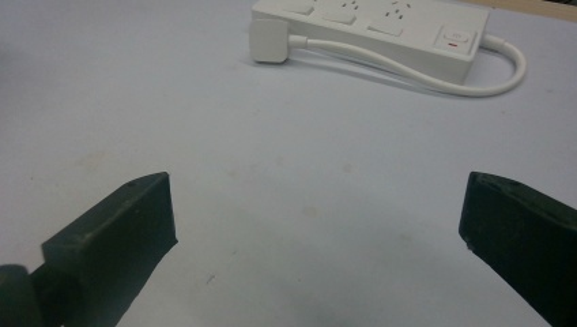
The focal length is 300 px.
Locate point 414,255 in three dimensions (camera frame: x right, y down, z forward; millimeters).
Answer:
(71, 52, 165)

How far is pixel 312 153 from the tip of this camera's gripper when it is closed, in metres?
0.103

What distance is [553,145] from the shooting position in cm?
20.5

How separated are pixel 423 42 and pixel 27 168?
0.328m

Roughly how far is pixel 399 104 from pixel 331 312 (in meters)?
0.166

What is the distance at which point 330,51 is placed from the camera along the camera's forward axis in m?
0.264

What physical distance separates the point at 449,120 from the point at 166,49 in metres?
0.280

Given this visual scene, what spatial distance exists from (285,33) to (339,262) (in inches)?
7.78

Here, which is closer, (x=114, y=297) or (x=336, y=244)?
(x=114, y=297)

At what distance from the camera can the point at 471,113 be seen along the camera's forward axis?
0.227 m

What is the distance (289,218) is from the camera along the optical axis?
0.184 meters

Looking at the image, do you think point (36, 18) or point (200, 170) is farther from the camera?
point (36, 18)

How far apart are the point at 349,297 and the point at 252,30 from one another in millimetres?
229

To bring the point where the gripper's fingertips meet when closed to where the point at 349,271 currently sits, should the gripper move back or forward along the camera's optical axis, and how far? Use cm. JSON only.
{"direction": "forward", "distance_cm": 5.0}

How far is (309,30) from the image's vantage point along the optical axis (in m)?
0.283

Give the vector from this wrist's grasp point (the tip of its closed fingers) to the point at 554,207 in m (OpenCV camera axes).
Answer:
(0.053, 0.004, -0.045)

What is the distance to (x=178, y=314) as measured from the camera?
0.155 meters

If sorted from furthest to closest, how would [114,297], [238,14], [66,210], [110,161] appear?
[238,14]
[110,161]
[66,210]
[114,297]

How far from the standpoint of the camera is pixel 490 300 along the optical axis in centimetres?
14.9

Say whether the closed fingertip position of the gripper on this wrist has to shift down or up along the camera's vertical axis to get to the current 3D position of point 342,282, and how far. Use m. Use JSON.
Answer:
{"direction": "down", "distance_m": 0.058}

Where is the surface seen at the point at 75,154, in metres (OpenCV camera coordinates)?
(-0.165, -0.006, 0.229)

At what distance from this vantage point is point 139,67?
0.295 metres

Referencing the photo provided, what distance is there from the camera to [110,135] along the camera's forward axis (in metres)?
0.239

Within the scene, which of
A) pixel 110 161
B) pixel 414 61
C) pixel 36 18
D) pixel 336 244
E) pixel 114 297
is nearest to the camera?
pixel 114 297

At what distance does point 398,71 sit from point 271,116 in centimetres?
11.3

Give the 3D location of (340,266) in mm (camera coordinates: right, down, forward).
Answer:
(29, 57, 164)

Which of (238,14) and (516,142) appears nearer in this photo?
(516,142)
